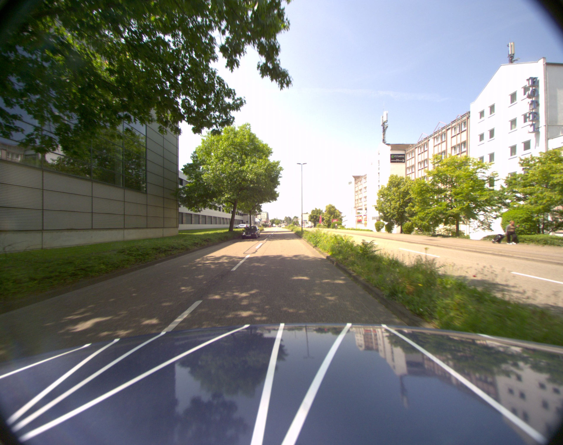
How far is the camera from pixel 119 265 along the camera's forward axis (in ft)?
21.7

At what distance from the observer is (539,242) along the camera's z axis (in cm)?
1226

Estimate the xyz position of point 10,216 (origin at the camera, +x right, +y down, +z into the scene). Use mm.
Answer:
(-13013, -369, 9466)

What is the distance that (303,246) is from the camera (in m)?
13.7

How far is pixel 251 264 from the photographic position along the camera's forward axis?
8272 mm

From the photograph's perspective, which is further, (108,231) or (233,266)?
(108,231)

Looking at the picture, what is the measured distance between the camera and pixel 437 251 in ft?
39.7

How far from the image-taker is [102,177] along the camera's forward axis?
22155 millimetres

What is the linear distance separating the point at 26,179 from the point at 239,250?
11318mm

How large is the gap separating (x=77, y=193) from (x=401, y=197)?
32536 mm

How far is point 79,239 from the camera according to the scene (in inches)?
501

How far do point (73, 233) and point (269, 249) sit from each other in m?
12.2

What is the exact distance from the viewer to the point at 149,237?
19.5 metres

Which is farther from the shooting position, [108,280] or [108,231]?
[108,231]

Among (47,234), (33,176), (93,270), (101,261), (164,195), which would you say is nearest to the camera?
(93,270)

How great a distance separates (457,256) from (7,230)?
73.0 ft

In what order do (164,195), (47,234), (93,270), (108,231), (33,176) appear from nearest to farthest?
(93,270), (33,176), (47,234), (108,231), (164,195)

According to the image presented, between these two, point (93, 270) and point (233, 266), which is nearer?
point (93, 270)

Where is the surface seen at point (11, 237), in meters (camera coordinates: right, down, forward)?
(-13.05, 0.62, 9.53)

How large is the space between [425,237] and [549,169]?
11.2m

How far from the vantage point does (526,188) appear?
13.7 meters

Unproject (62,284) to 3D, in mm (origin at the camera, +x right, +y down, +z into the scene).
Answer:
(-5408, 1470, 4868)

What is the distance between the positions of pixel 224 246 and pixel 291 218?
5171 centimetres
